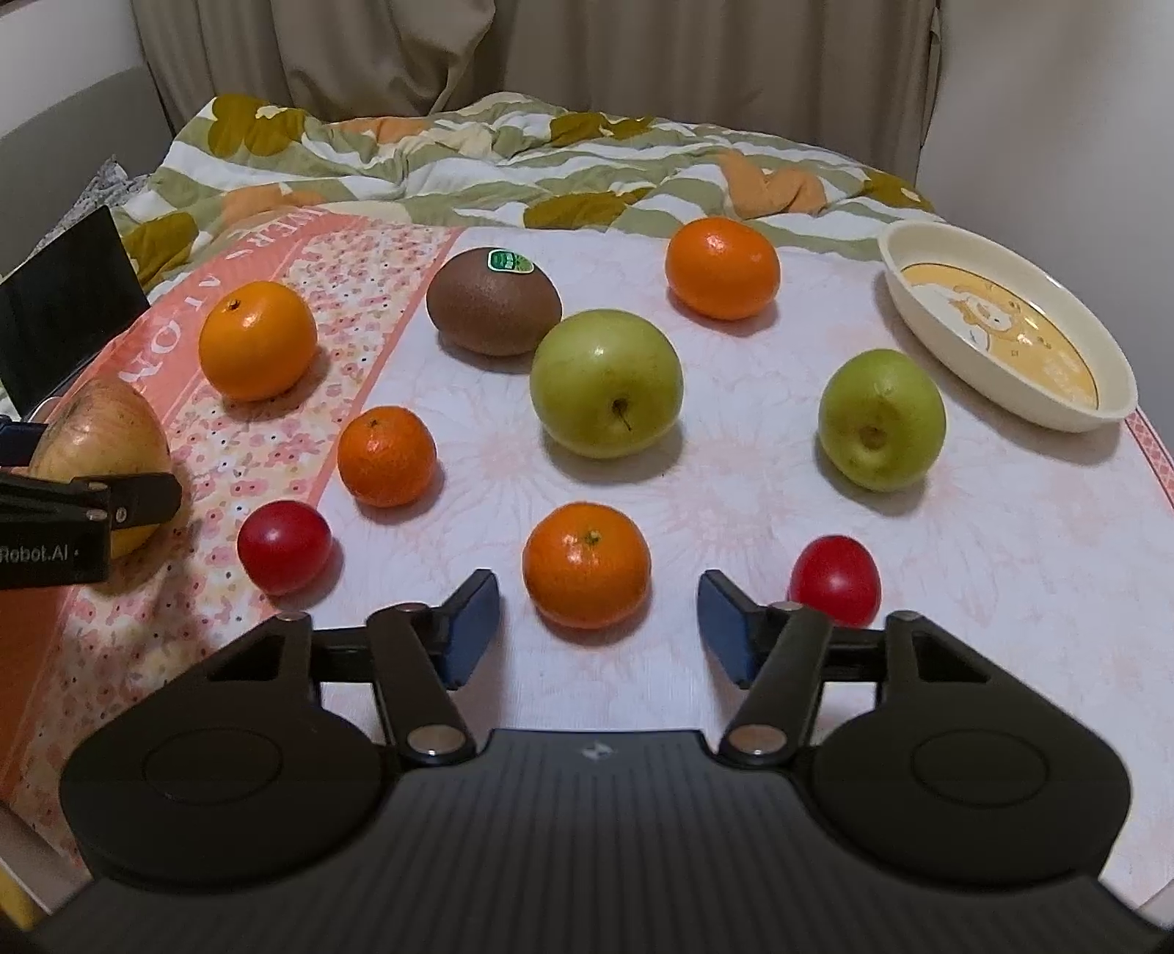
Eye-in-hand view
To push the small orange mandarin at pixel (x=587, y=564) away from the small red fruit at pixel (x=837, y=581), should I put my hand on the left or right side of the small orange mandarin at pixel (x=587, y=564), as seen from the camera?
right
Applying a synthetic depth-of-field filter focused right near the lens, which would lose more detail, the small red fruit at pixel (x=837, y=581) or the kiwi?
the kiwi
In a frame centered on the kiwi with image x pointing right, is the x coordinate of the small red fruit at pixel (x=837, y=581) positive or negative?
positive
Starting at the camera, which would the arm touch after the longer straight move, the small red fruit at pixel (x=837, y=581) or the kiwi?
the kiwi
